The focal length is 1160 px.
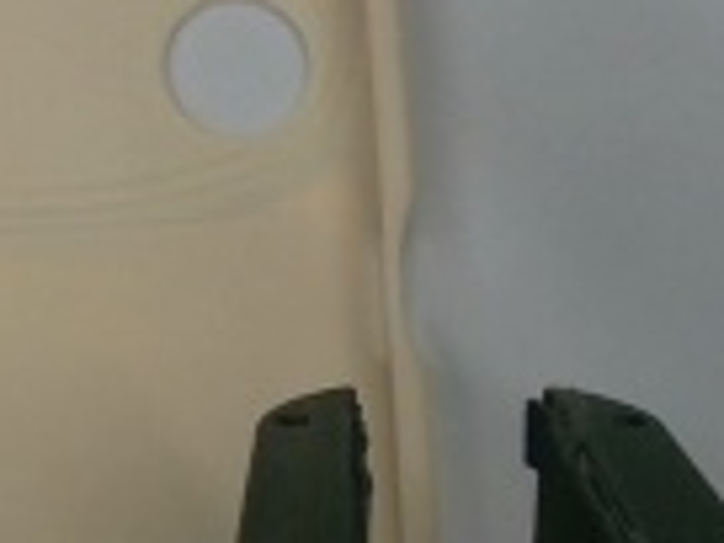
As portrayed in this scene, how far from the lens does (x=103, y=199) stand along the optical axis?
0.469ft

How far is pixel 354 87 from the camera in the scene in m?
0.147

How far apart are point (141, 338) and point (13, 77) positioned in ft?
0.116

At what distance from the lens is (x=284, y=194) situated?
0.474 ft

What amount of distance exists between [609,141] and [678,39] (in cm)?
1.6

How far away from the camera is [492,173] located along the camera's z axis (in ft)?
0.481

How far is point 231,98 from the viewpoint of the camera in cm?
14.6

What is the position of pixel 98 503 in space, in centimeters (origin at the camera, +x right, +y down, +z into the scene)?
(-3.2, 2.8, 13.8)

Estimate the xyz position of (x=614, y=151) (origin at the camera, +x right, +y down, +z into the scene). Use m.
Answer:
(0.032, -0.015, 0.148)

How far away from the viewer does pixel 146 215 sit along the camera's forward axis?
0.469 ft

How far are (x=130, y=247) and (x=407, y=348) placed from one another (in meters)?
0.036

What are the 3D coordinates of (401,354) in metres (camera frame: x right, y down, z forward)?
(0.005, 0.010, 0.142)

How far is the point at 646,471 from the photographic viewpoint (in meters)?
0.078

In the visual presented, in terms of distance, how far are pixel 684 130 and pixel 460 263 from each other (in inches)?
1.30

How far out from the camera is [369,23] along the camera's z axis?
0.147m

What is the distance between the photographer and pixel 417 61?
148 millimetres

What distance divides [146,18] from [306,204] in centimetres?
3.0

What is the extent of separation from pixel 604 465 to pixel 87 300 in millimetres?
81
